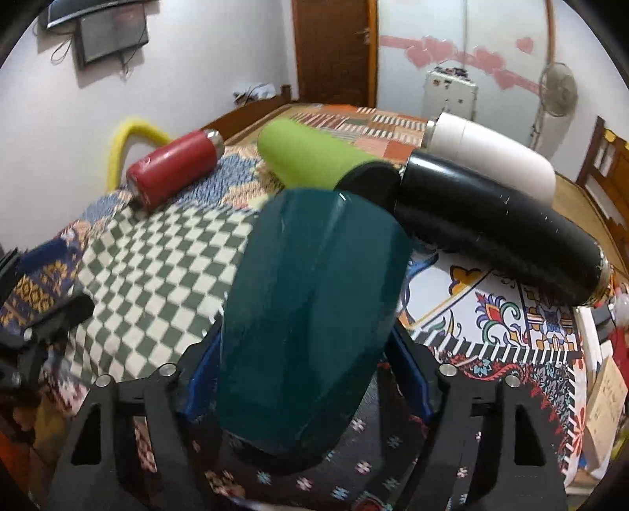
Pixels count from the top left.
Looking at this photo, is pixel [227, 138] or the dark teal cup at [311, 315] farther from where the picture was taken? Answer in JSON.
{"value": "pixel [227, 138]"}
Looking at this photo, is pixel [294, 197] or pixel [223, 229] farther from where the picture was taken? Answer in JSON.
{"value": "pixel [223, 229]"}
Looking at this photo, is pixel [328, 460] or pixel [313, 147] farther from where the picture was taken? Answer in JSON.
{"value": "pixel [313, 147]"}
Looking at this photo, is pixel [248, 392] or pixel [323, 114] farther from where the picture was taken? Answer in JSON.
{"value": "pixel [323, 114]"}
